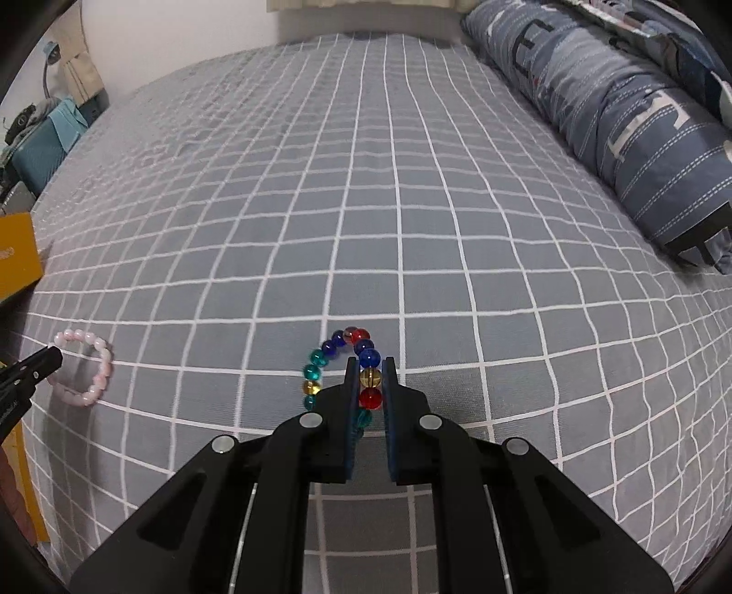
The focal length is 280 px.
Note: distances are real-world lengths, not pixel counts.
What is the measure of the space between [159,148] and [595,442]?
0.71m

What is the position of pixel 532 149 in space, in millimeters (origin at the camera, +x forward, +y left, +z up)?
(342, -245, 229)

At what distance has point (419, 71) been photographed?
0.49 meters

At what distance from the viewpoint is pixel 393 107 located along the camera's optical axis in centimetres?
39.3

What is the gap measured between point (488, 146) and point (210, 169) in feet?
1.24

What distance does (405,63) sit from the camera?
502 mm

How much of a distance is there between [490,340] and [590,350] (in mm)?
86

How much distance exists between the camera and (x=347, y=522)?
0.380 feet

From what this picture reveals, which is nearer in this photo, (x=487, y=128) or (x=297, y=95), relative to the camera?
(x=487, y=128)

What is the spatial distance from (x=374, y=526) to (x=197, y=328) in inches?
6.84

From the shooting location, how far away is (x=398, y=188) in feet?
0.86

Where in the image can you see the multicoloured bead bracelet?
(320, 361)

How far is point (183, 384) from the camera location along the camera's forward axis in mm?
152

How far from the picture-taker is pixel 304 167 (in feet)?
0.95

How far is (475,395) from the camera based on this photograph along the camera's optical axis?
0.15 metres

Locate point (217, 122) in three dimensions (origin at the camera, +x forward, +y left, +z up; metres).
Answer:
(0.385, 0.288, 0.321)

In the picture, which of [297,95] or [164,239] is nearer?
[164,239]

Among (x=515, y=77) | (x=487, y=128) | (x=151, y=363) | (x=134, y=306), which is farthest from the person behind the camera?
(x=515, y=77)
